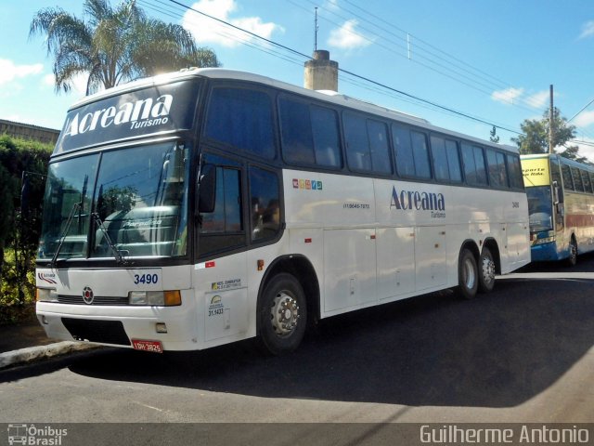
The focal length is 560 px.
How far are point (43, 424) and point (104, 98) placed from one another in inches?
150

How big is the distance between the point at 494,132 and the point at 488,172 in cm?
2854

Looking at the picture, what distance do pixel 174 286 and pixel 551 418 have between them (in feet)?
11.9

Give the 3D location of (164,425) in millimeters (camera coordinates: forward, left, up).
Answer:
(4691, 1105, -1686)

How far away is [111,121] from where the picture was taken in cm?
650

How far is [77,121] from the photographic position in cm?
695

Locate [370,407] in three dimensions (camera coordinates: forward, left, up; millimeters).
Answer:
(5129, -674, -1682)

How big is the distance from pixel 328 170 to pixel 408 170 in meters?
2.53

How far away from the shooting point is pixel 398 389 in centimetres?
562

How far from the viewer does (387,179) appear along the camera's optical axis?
9211 mm

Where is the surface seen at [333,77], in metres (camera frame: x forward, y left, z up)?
(23.30, -1.52, 6.02)

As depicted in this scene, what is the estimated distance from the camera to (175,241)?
5660 mm

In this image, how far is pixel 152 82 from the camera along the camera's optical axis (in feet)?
21.1

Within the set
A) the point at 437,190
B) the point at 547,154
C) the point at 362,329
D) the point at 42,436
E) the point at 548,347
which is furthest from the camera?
the point at 547,154

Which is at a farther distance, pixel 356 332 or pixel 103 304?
pixel 356 332

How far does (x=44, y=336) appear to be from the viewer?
313 inches

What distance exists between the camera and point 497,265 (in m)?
13.1

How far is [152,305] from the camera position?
565cm

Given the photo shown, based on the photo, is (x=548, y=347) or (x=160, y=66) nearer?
(x=548, y=347)

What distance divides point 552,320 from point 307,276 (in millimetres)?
4380

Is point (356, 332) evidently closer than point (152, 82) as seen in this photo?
No

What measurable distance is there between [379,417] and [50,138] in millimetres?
14838

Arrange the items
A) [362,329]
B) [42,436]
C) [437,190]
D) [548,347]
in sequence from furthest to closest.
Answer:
[437,190]
[362,329]
[548,347]
[42,436]
